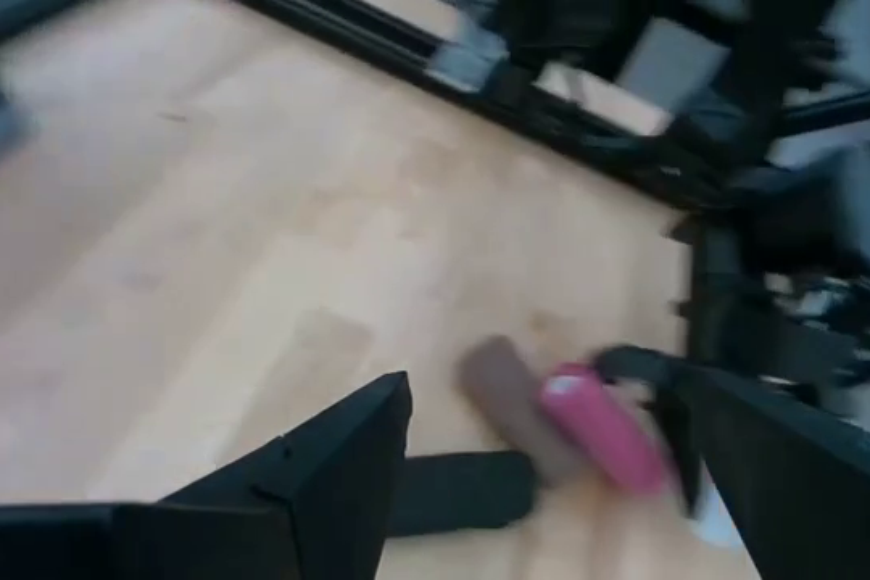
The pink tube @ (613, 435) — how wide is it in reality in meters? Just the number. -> 0.040
